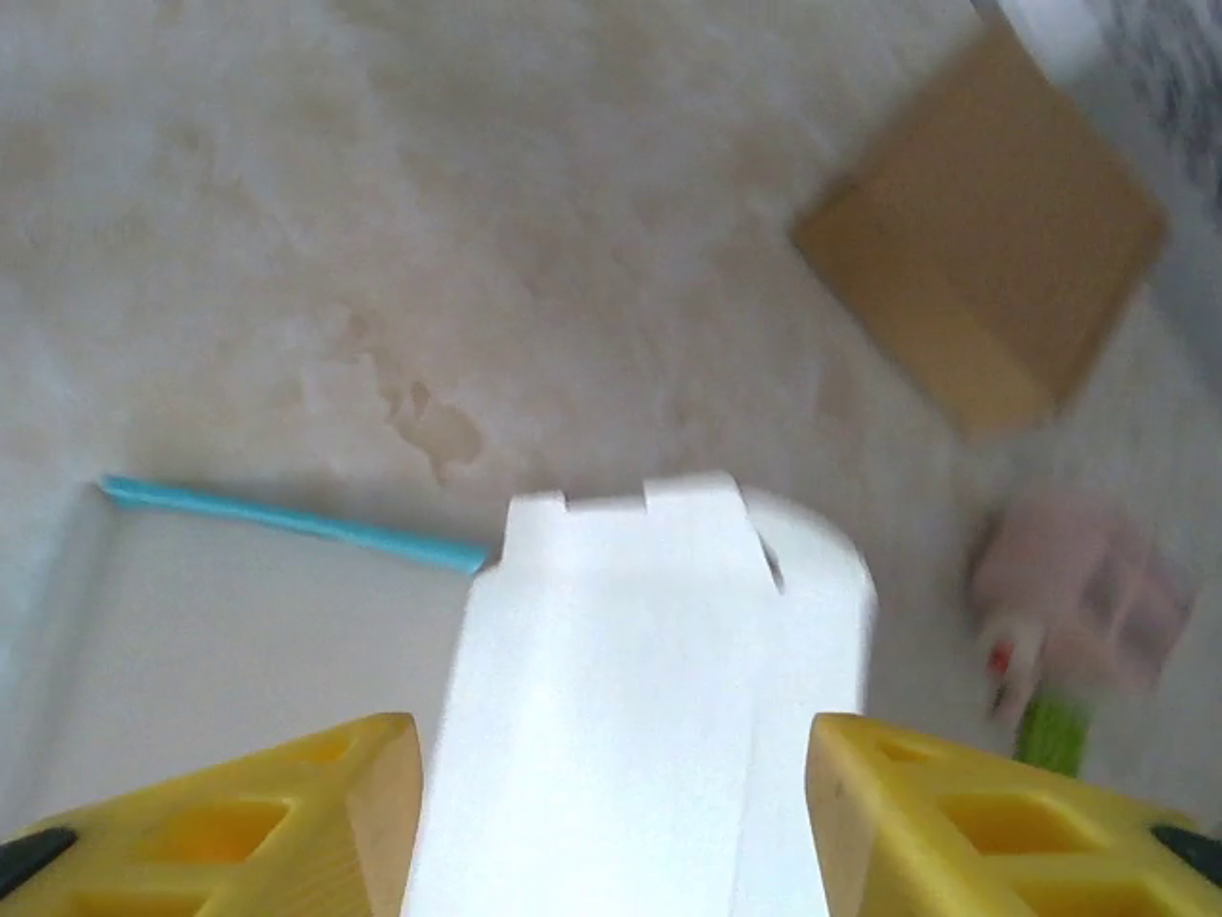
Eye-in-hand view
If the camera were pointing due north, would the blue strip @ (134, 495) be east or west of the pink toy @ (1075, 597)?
west
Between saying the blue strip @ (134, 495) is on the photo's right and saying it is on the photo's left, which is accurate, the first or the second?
the second
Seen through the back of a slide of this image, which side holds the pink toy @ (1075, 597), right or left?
left
